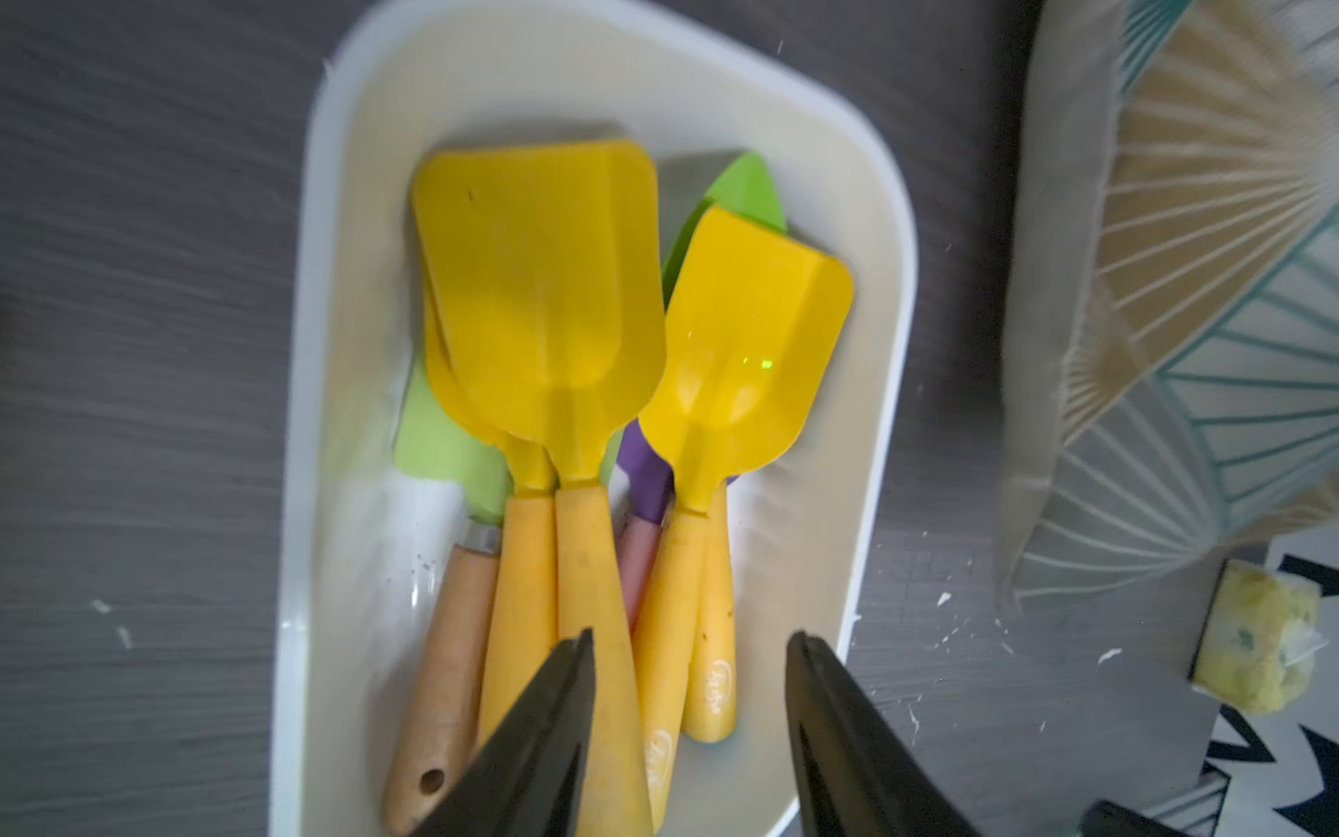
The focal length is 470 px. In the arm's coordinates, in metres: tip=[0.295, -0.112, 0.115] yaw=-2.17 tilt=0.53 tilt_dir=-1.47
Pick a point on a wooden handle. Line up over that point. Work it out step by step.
Wooden handle: at (434, 745)
Where the gripper would land: (607, 556)
Offset right in the image ≈ -0.051 m
Offset up in the image ≈ -0.054 m
Image right, in the arm's axes = (cos(yaw), sin(yaw)) = (cos(-2.17), sin(-2.17)) = (-0.564, -0.826)
Image up, in the arm's axes = (-sin(yaw), cos(yaw)) = (0.826, -0.564)
Move = offset right × image right + offset up × image up = -0.051 × (-0.564, -0.826) + (-0.054) × (0.826, -0.564) = (-0.016, 0.073) m
Goal = tip + move = (0.295, -0.112) + (-0.016, 0.073) = (0.279, -0.039) m
Distance to move = √((-0.016)² + 0.073²) = 0.075 m
Lined up to begin with (within 0.02 m)? 0.075 ≥ 0.02, so no
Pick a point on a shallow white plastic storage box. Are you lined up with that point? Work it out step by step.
Shallow white plastic storage box: at (360, 614)
Where the gripper would land: (607, 556)
Offset right in the image ≈ -0.071 m
Offset up in the image ≈ -0.020 m
Image right, in the arm's axes = (cos(yaw), sin(yaw)) = (cos(-2.17), sin(-2.17)) = (-0.564, -0.826)
Image up, in the arm's axes = (-sin(yaw), cos(yaw)) = (0.826, -0.564)
Move = offset right × image right + offset up × image up = -0.071 × (-0.564, -0.826) + (-0.020) × (0.826, -0.564) = (0.024, 0.070) m
Goal = tip + move = (0.295, -0.112) + (0.024, 0.070) = (0.319, -0.042) m
Distance to move = √(0.024² + 0.070²) = 0.074 m
Lined up (within 0.02 m)? 0.074 ≥ 0.02, so no
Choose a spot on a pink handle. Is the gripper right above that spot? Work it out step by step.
Pink handle: at (639, 542)
Where the gripper would land: (607, 556)
Offset right in the image ≈ 0.019 m
Offset up in the image ≈ -0.008 m (as if seen from straight overhead; perspective puts the point's pixel above the landing spot)
Image right, in the arm's axes = (cos(yaw), sin(yaw)) = (cos(-2.17), sin(-2.17)) = (-0.564, -0.826)
Image up, in the arm's axes = (-sin(yaw), cos(yaw)) = (0.826, -0.564)
Move = offset right × image right + offset up × image up = 0.019 × (-0.564, -0.826) + (-0.008) × (0.826, -0.564) = (-0.017, -0.011) m
Goal = tip + move = (0.295, -0.112) + (-0.017, -0.011) = (0.278, -0.123) m
Distance to move = √((-0.017)² + (-0.011)²) = 0.02025 m
Lined up (within 0.02 m)? 0.02025 ≥ 0.02, so no
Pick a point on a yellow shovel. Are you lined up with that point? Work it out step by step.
Yellow shovel: at (760, 303)
Where the gripper would land: (607, 556)
Offset right in the image ≈ 0.060 m
Offset up in the image ≈ 0.074 m
Image right, in the arm's axes = (cos(yaw), sin(yaw)) = (cos(-2.17), sin(-2.17)) = (-0.564, -0.826)
Image up, in the arm's axes = (-sin(yaw), cos(yaw)) = (0.826, -0.564)
Move = offset right × image right + offset up × image up = 0.060 × (-0.564, -0.826) + 0.074 × (0.826, -0.564) = (0.027, -0.091) m
Goal = tip + move = (0.295, -0.112) + (0.027, -0.091) = (0.322, -0.203) m
Distance to move = √(0.027² + (-0.091)²) = 0.095 m
Lined up (within 0.02 m)? 0.095 ≥ 0.02, so no
